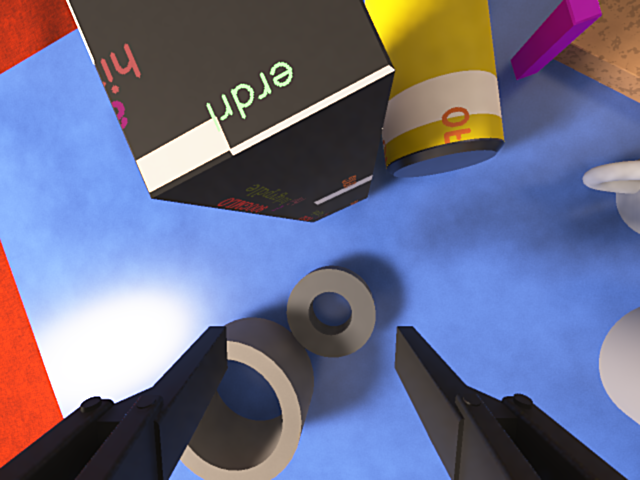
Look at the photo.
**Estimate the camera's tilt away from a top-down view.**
9°

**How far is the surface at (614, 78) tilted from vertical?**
0°

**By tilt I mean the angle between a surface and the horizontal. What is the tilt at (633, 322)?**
87°

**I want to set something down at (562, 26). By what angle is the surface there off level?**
90°

